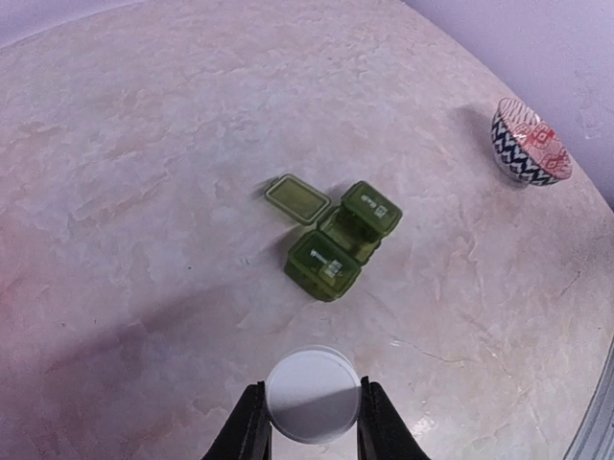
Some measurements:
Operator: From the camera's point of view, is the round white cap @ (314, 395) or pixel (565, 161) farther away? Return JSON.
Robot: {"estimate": "pixel (565, 161)"}
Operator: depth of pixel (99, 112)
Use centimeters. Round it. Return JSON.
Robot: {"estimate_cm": 24}
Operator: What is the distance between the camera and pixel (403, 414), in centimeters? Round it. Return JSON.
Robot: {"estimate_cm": 19}
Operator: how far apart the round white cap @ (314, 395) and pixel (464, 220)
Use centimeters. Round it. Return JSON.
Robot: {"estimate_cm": 25}
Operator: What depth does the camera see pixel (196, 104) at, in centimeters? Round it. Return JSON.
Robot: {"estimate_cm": 27}
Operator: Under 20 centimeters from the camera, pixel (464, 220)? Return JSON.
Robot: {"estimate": false}
